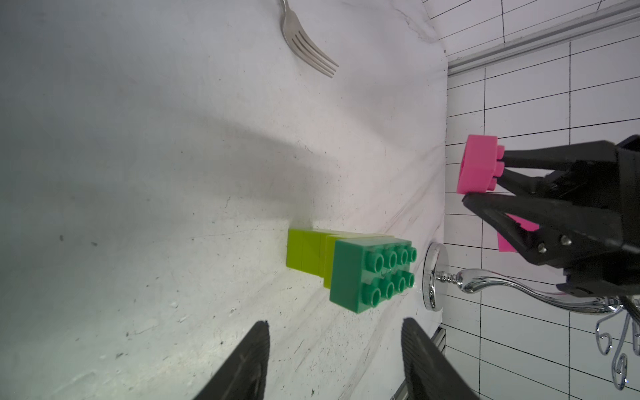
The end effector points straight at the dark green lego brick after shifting 2.1 centimeters right and 0.8 centimeters up.
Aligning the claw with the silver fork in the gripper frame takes 2.3 centimeters left and 11.1 centimeters up.
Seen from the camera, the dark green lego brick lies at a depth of 11.8 centimeters.
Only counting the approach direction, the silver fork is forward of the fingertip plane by 17.4 centimeters.
